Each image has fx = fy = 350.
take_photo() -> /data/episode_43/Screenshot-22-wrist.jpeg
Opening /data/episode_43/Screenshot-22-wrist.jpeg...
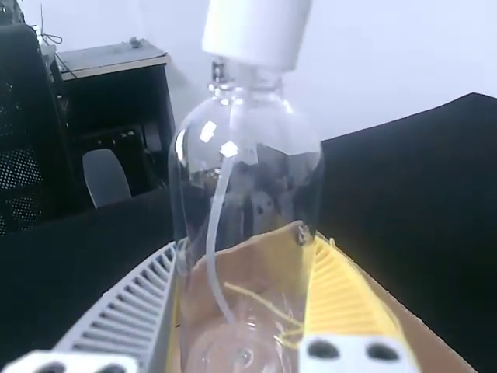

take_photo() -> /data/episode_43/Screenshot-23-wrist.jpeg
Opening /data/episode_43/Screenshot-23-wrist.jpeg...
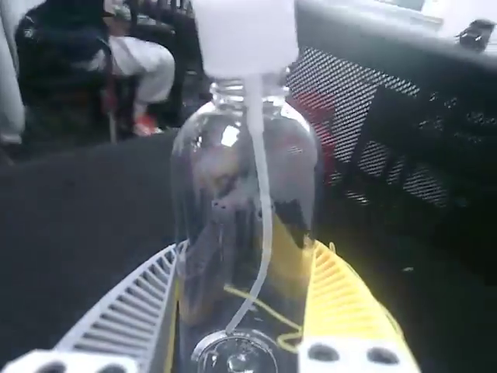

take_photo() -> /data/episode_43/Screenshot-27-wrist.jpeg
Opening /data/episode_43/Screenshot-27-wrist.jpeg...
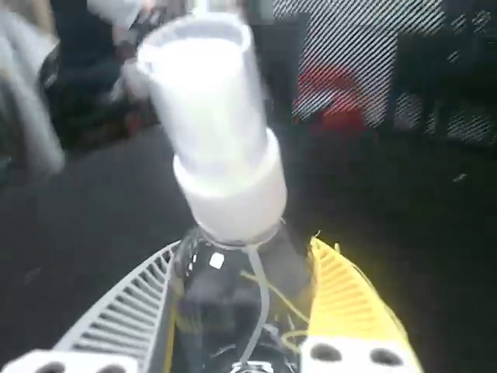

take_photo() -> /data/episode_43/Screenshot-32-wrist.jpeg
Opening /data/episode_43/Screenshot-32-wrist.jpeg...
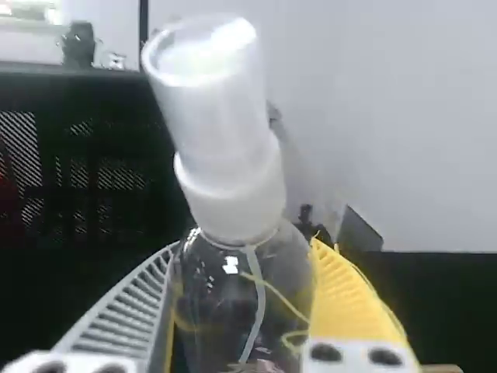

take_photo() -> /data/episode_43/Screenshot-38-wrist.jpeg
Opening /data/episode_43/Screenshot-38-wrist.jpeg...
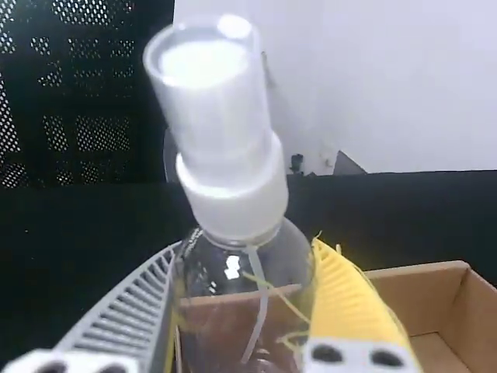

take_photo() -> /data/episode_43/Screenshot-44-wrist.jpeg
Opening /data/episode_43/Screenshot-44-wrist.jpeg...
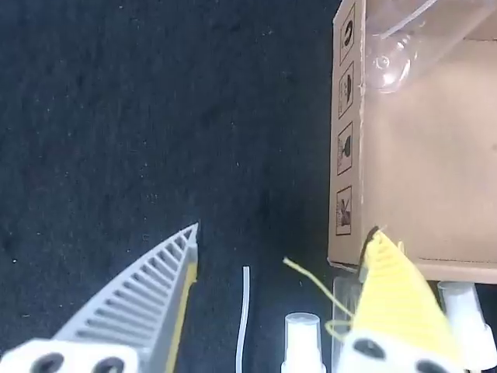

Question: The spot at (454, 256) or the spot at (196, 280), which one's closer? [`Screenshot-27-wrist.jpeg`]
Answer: the spot at (196, 280)

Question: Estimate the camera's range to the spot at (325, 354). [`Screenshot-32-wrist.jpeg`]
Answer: about 75 millimeters

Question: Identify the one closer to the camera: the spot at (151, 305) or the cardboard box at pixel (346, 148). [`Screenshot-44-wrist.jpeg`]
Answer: the spot at (151, 305)

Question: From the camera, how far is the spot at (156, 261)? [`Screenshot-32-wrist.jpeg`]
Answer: about 108 millimeters

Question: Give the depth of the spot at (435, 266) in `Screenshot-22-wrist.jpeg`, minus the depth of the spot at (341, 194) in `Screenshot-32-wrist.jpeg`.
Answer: -1141 millimeters

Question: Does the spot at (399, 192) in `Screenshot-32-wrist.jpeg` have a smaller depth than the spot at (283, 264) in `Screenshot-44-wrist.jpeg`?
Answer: no

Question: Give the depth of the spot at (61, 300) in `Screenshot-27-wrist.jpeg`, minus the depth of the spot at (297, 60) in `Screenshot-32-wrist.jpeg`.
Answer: -1391 millimeters

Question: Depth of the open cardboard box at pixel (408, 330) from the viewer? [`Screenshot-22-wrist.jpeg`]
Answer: about 82 millimeters

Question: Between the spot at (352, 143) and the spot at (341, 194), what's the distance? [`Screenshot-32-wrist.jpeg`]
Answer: about 230 millimeters

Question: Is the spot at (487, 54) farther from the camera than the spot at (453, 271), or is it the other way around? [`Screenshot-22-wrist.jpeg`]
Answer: the spot at (487, 54)

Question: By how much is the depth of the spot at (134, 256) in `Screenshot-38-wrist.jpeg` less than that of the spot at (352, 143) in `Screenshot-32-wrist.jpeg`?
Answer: 1076 millimeters

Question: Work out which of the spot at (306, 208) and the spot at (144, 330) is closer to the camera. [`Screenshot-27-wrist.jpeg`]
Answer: the spot at (144, 330)

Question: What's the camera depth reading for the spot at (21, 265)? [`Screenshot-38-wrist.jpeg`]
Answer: about 246 millimeters

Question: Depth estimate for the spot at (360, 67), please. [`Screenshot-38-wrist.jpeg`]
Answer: about 1173 millimeters

